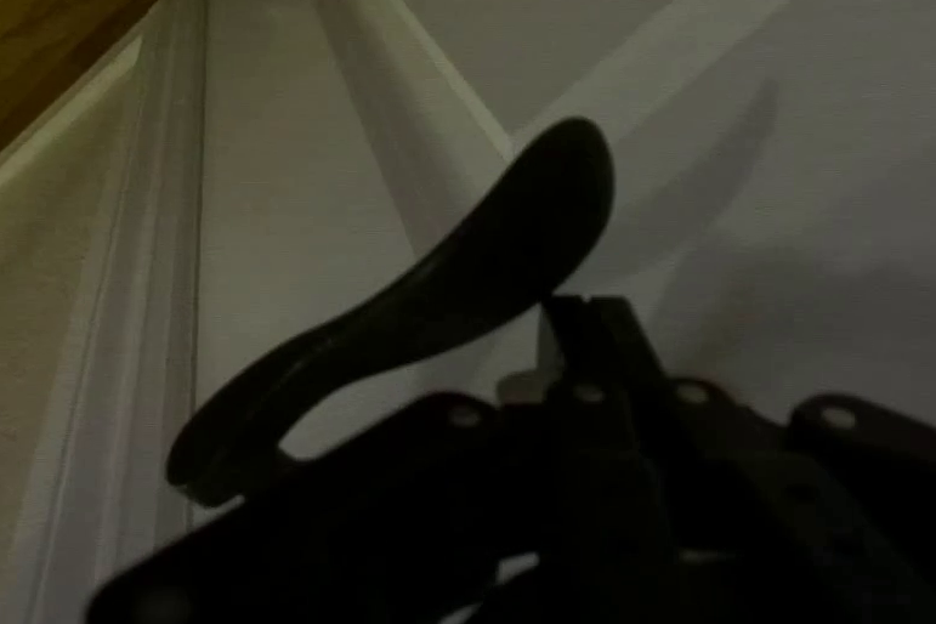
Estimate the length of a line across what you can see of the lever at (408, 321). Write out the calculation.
True size ≈ 10.8 cm
Opposite edges: (188, 497), (612, 160)
Size in pixels = sqrt((612 - 188)^2 + (497 - 160)^2) = 542 px
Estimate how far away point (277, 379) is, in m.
0.177
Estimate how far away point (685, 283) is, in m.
0.212
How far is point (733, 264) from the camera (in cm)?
20.6
